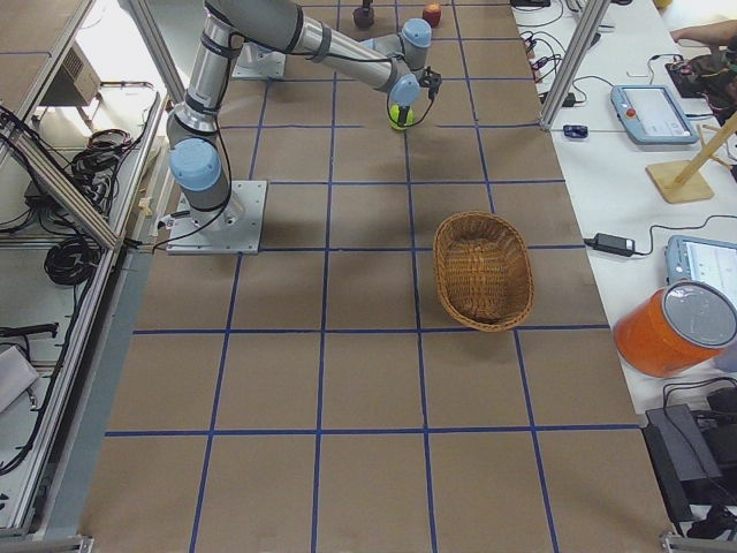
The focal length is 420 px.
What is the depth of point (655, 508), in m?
0.865
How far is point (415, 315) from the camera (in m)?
1.085
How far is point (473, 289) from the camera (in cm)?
109.4
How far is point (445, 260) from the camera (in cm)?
113.2
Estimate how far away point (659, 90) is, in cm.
157.6
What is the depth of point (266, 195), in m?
1.270
